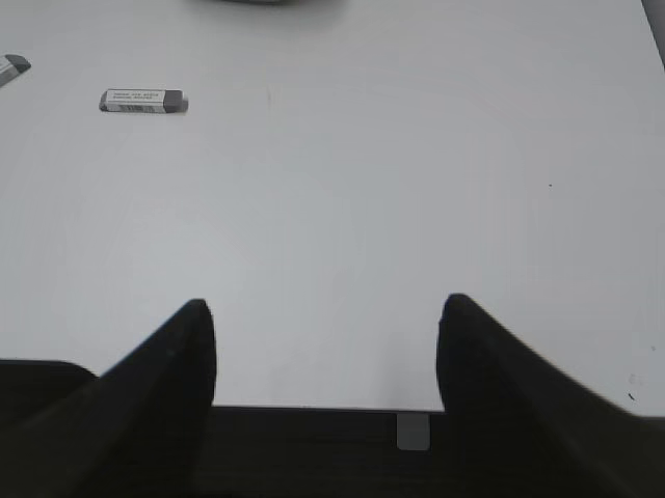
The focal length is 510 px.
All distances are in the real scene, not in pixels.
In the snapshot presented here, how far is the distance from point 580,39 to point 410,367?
31.2 centimetres

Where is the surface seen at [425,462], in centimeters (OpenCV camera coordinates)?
(5.2, 13.3, 29.3)

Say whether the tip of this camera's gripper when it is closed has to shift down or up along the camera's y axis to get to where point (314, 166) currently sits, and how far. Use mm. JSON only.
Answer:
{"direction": "up", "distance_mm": 72}

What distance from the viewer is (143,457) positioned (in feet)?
0.254

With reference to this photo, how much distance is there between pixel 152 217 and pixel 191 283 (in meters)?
0.059

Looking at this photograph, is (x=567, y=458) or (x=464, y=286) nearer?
(x=567, y=458)

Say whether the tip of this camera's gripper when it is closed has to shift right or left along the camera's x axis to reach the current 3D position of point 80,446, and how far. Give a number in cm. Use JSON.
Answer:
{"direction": "left", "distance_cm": 3.1}

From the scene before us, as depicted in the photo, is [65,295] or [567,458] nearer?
[567,458]

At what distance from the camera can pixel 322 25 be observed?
1.429ft

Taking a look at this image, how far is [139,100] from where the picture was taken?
38.8 cm

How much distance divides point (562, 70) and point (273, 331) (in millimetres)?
308

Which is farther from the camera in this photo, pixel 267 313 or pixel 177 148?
pixel 177 148

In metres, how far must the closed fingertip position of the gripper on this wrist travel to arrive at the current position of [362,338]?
0.203

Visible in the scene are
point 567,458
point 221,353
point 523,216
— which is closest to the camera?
point 567,458

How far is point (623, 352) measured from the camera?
1.038 feet

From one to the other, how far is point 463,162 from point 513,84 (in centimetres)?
8.7

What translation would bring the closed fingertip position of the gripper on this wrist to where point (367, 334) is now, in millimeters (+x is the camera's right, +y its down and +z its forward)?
(22, 41, 199)

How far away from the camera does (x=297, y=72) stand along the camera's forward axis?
41.3 cm

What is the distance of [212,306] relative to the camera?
1.075ft

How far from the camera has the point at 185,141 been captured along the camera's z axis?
15.10 inches

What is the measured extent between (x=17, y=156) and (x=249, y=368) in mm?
237

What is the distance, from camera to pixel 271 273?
33.7 cm

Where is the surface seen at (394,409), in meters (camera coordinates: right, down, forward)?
(0.035, 0.106, 0.302)

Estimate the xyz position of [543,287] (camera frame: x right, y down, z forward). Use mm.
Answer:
(136, 38, 334)

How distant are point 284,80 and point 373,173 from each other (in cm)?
11.2

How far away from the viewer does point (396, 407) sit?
302 mm

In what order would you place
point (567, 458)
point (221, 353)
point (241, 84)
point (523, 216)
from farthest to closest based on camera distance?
point (241, 84)
point (523, 216)
point (221, 353)
point (567, 458)
